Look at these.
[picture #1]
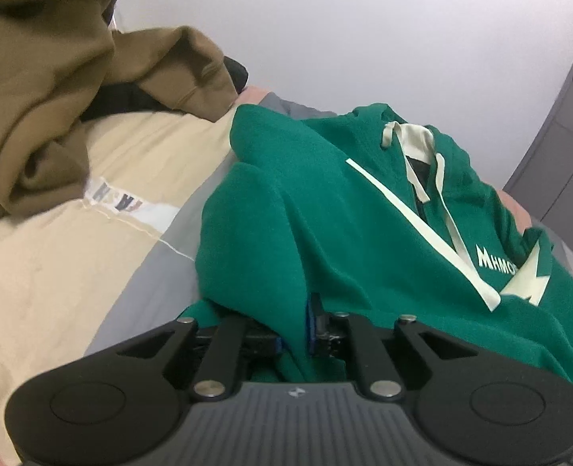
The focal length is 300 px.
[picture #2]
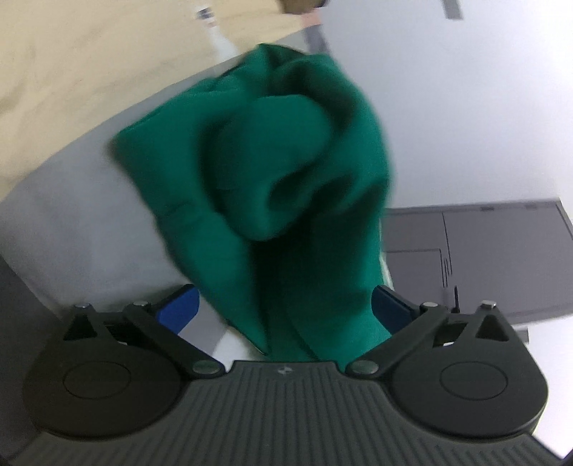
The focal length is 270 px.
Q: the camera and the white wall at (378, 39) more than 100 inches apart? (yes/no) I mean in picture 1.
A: No.
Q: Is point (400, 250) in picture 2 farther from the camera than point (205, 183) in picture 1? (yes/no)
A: Yes.
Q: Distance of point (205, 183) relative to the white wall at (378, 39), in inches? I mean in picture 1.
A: 49.3 inches.
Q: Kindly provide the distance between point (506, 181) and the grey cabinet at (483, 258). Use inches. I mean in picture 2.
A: 23.9 inches.
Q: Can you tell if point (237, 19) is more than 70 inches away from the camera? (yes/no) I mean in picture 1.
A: No.
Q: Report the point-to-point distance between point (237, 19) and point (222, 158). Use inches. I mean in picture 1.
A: 47.6 inches.
